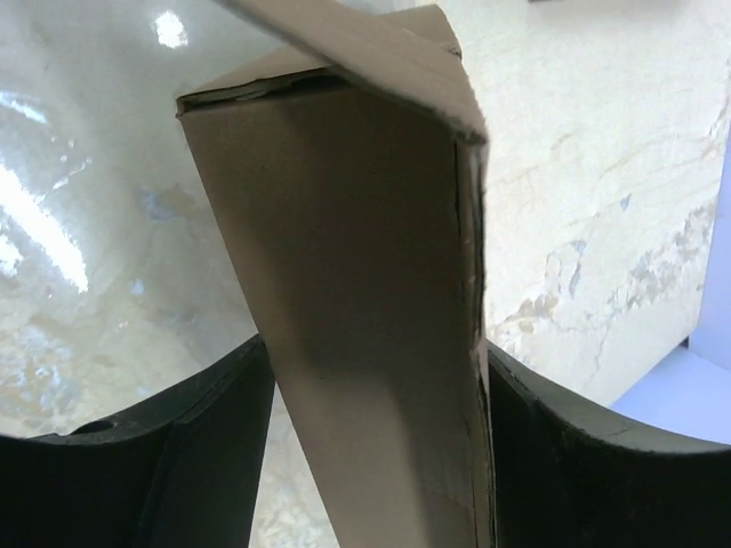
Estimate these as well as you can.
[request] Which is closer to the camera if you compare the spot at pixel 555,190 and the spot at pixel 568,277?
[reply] the spot at pixel 555,190
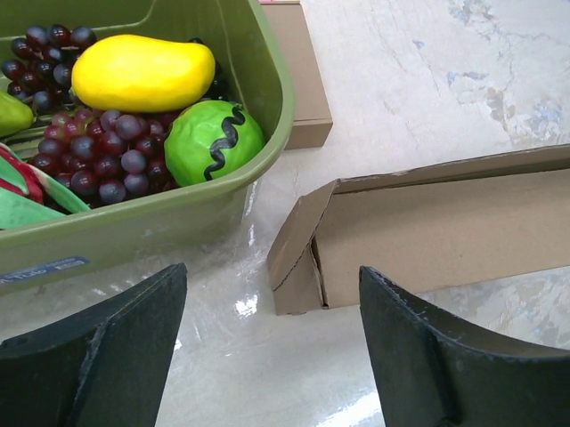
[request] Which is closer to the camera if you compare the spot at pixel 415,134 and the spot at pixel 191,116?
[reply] the spot at pixel 191,116
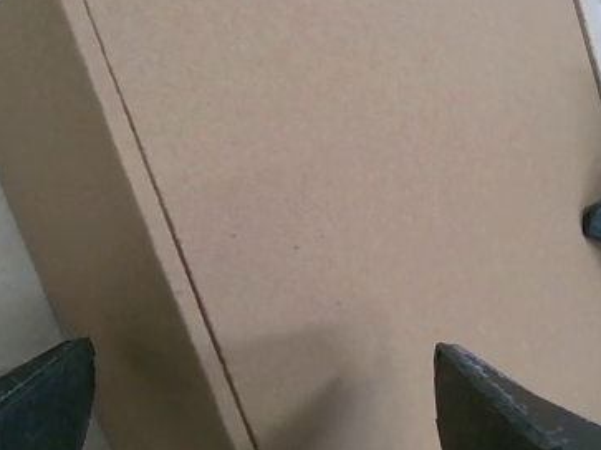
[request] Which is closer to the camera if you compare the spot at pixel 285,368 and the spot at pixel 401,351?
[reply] the spot at pixel 285,368
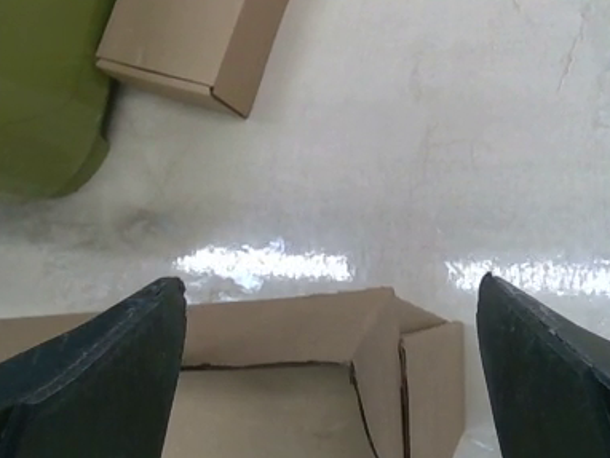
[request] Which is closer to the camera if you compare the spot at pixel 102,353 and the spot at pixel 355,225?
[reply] the spot at pixel 102,353
